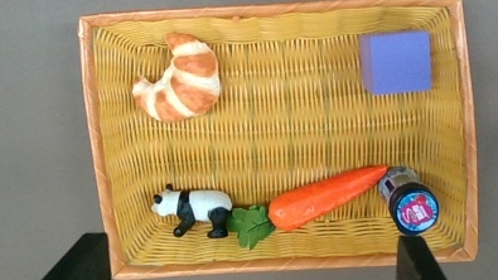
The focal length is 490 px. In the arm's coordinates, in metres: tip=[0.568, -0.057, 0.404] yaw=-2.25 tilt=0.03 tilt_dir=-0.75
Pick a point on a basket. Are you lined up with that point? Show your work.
Basket: pixel (295, 119)
Where the gripper would land: (275, 114)
Gap right in the image ≈ 0.024 m
Gap up in the image ≈ -0.005 m
Image right, in the arm's axes = (cos(yaw), sin(yaw)) = (cos(-2.25), sin(-2.25)) = (-0.628, -0.778)
Image up, in the arm's axes = (-sin(yaw), cos(yaw)) = (0.778, -0.628)
Move = gap right * image right + gap up * image up = 0.024 * (-0.628, -0.778) + (-0.005) * (0.778, -0.628) = (-0.019, -0.016) m
New position = tip + move = (0.568, -0.057) + (-0.019, -0.016) = (0.549, -0.073) m
Length of the move = sqrt((-0.019)^2 + (-0.016)^2) = 0.025 m
Lined up (within 0.02 m)? 0.025 >= 0.02, so no
